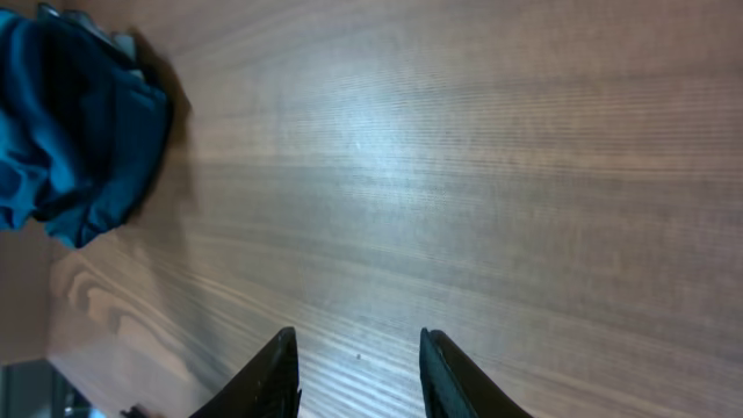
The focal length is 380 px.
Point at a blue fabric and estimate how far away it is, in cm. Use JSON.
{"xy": [84, 114], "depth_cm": 42.1}
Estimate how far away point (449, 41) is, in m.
0.263
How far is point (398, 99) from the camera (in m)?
0.286
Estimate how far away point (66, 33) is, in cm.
43.5
